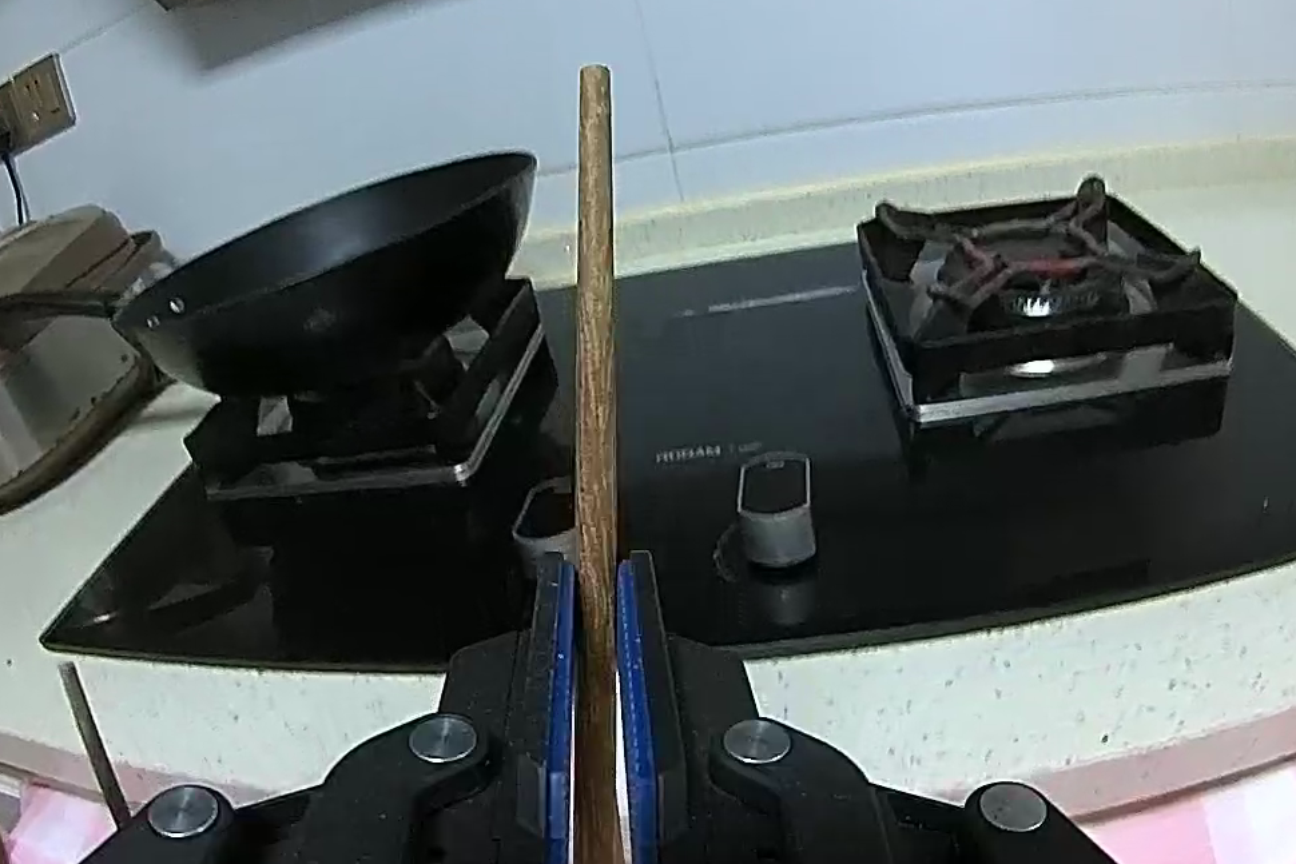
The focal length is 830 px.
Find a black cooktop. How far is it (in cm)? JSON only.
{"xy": [1014, 518], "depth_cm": 34.0}
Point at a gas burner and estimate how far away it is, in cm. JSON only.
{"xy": [428, 421], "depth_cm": 48.4}
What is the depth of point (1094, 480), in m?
0.34
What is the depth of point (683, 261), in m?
0.74
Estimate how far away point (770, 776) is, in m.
0.07
